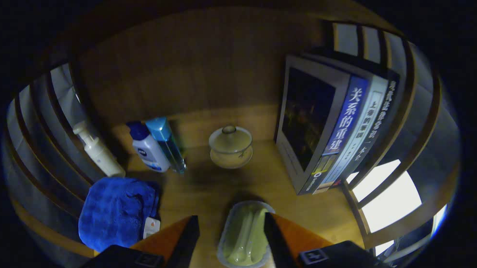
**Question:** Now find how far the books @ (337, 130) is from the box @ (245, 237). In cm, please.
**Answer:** About 18.7 centimeters.

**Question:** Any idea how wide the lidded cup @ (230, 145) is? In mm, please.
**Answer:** I'd say 80 millimeters.

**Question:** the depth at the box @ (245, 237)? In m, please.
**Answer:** It's 0.178 meters away.

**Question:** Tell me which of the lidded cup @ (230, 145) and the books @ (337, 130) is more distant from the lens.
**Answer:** The lidded cup.

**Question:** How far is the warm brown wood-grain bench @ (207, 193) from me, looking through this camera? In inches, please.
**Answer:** Around 11.6 inches.

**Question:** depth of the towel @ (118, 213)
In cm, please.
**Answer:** Close to 18.8 centimeters.

